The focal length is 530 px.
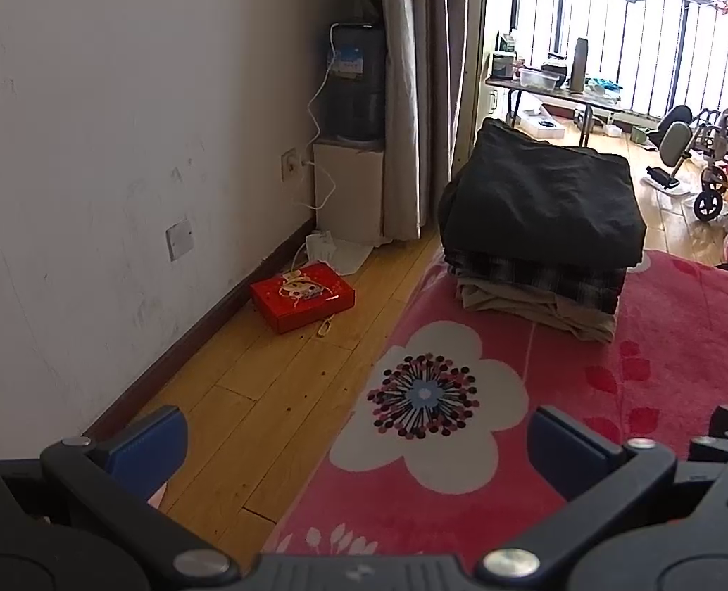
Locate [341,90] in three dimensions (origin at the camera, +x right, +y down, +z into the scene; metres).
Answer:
(-0.071, -0.642, 1.560)

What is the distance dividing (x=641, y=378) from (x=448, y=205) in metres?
0.352

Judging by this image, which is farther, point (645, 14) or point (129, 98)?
point (645, 14)

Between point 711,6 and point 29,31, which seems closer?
point 29,31

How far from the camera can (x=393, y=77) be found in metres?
1.501

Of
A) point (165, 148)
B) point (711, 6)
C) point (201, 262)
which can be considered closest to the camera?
point (165, 148)

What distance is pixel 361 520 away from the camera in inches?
18.83

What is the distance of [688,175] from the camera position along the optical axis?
2.280 m

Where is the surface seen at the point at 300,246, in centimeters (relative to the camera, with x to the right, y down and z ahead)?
(-21.7, -16.6, 177.6)

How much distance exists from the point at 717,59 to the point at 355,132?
257.1cm

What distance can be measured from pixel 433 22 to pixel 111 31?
1.036 meters

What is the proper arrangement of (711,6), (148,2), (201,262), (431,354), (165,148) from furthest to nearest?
1. (711,6)
2. (201,262)
3. (165,148)
4. (148,2)
5. (431,354)

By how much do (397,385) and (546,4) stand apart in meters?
3.158

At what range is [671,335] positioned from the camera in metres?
0.688

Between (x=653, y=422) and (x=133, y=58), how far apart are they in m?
1.103

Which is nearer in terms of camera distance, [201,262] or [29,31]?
[29,31]

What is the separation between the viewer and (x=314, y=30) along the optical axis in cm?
149.1

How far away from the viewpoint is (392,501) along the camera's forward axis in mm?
494

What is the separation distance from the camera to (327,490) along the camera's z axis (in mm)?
514

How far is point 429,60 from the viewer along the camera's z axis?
157.6 cm

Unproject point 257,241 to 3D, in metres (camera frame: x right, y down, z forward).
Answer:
(-0.323, -0.163, 1.565)

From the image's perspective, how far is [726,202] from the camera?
6.956 ft

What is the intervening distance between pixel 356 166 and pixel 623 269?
116.4 centimetres
